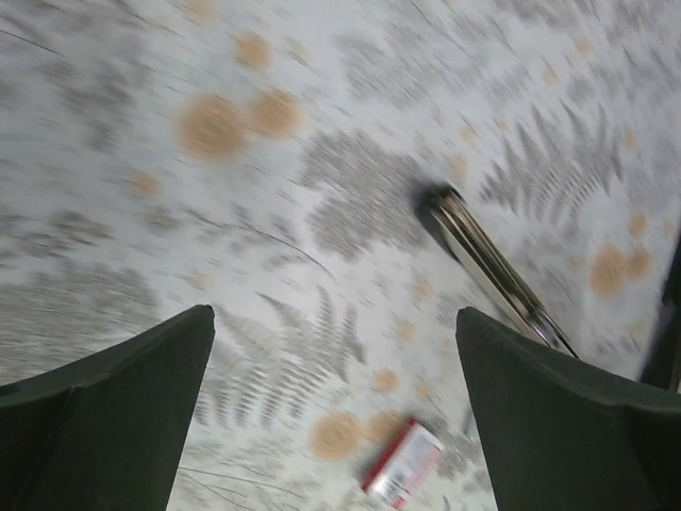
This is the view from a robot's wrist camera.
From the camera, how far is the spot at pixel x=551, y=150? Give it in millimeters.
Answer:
Estimated at 340 millimeters.
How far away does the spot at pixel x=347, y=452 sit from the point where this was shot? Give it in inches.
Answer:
Estimated at 13 inches.
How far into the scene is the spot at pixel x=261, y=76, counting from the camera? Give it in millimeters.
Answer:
I'd say 256 millimeters.
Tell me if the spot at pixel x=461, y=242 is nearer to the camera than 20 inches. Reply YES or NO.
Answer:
YES
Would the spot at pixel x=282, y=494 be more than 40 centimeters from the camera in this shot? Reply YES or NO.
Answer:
NO
